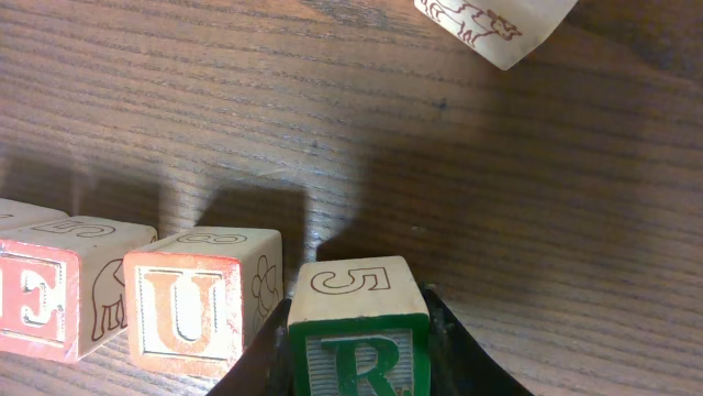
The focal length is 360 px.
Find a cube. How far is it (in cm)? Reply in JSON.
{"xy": [357, 317], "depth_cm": 7.4}
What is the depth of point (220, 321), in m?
0.083
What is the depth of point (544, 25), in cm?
6.8
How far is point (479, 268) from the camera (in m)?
0.103
